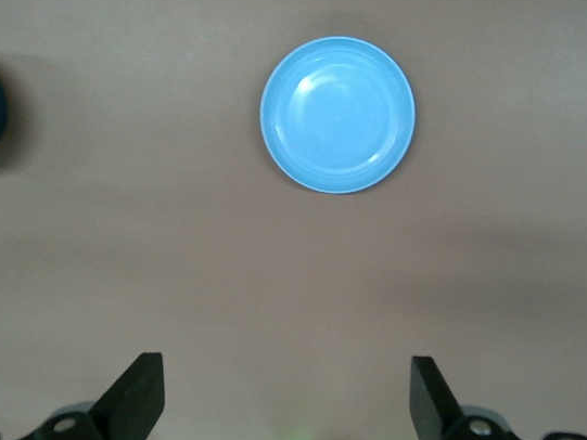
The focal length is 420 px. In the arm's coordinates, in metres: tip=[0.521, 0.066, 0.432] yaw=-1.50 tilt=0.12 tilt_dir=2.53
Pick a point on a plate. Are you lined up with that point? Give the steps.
Plate: pixel (339, 101)
Going straight down, the gripper lands at: (329, 191)
Offset right in the image ≈ 0.014 m
Offset up in the image ≈ 0.120 m
Image right, in the arm's axes = (cos(yaw), sin(yaw)) = (cos(-1.50), sin(-1.50)) = (0.071, -0.997)
Image up, in the arm's axes = (-sin(yaw), cos(yaw)) = (0.997, 0.071)
Move = offset right × image right + offset up × image up = 0.014 × (0.071, -0.997) + 0.120 × (0.997, 0.071) = (0.121, -0.005) m
Target = tip + move = (0.521, 0.066) + (0.121, -0.005) = (0.642, 0.061) m
Length of the move = √(0.121² + (-0.005)²) = 0.121 m
Lined up (within 0.02 m)? 0.121 ≥ 0.02, so no
